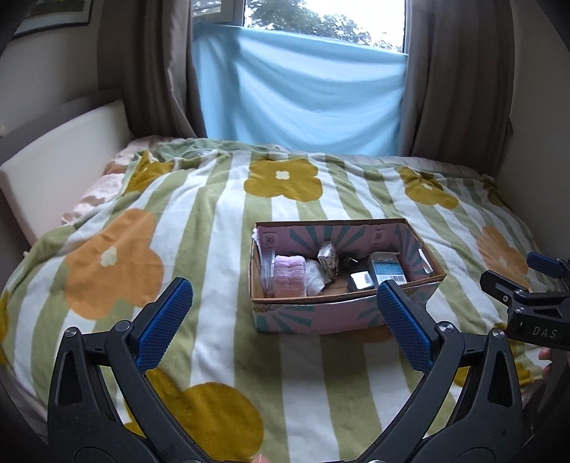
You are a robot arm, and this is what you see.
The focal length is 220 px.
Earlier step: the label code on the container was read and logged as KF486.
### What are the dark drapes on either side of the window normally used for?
Blocking light and giving privacy

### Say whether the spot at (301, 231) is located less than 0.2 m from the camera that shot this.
no

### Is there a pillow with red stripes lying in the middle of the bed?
No, there isn't.

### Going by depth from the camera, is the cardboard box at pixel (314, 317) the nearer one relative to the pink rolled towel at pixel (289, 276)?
yes

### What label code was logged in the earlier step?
KF486

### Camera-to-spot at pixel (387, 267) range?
0.411 m

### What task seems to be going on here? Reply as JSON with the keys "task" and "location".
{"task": "packing or unpacking small items in an open box", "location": "bed"}

